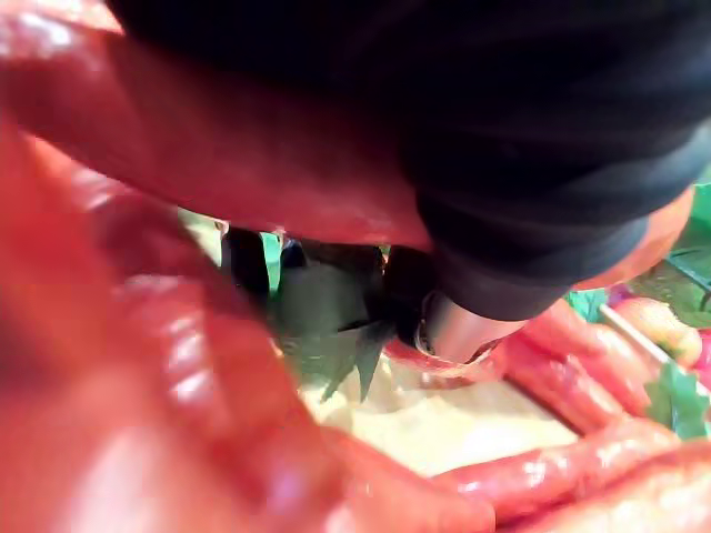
| the surface at (253,217) camera depth | 0.081 m |
| the surface at (150,418) depth value | 0.067 m |
| sensor-to-surface at (373,230) distance | 0.080 m |
| the surface at (147,249) observed depth | 0.086 m |
| the surface at (422,194) range from camera | 0.066 m |
| the surface at (354,107) depth estimate | 0.063 m |
